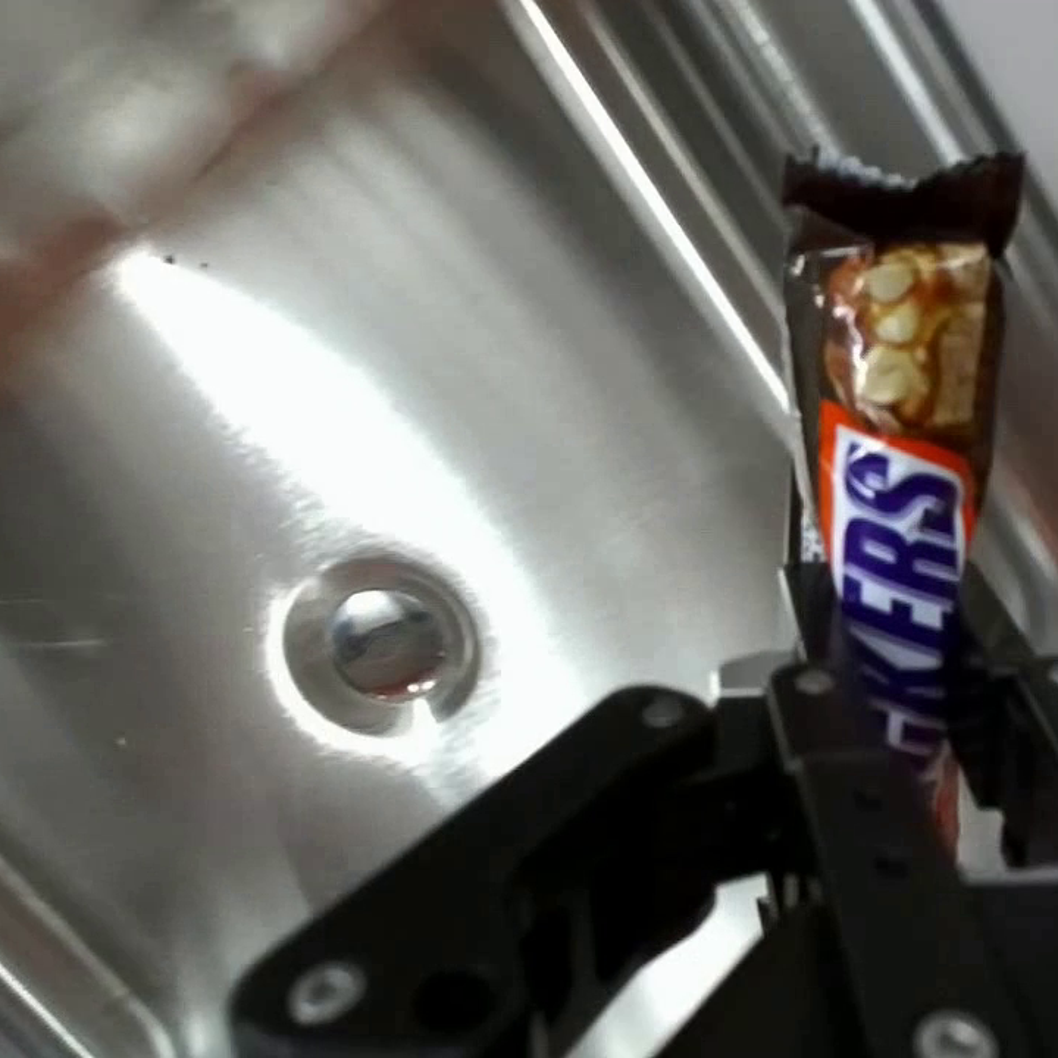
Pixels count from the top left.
Operator: Estimate the drain at 379,629's real width, not how big it looks in the image. Use centimetres.
Robot: I'd put it at 6.7 cm.
Operator: Depth of the drain at 379,629 from the viewer? Use centimetres.
Robot: Approximately 36.9 cm.
